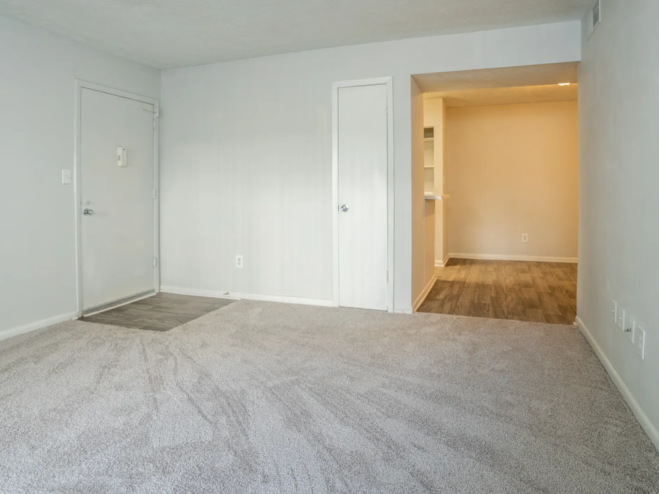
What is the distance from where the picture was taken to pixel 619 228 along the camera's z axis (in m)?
2.47

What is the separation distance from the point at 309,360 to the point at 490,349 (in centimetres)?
120

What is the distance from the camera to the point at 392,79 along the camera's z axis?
159 inches

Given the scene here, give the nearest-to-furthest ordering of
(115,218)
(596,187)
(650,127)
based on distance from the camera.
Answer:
(650,127)
(596,187)
(115,218)

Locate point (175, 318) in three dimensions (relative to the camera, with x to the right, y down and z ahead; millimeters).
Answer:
(-1285, 599, 3975)

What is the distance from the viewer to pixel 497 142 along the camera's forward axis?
24.2 feet

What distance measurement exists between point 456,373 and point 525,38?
2.64m

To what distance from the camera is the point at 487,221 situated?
758cm

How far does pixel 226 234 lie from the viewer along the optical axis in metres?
4.77

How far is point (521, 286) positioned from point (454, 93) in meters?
2.65

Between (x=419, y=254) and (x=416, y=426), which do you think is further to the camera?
(x=419, y=254)

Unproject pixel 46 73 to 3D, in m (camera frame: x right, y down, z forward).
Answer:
(-2.18, -1.34, 3.66)

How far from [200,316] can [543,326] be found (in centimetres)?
276

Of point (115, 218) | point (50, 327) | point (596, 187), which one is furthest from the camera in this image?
point (115, 218)

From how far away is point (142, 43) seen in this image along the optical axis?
157 inches

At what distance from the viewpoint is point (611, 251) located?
267 centimetres

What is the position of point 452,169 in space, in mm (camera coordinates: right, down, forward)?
(1981, -1251, 7691)

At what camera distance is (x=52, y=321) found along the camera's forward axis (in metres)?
3.79

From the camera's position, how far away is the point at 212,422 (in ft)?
6.99

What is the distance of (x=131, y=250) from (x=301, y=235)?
5.46 ft

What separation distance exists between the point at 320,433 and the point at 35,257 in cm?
283

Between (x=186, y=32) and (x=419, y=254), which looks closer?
(x=186, y=32)

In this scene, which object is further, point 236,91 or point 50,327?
point 236,91
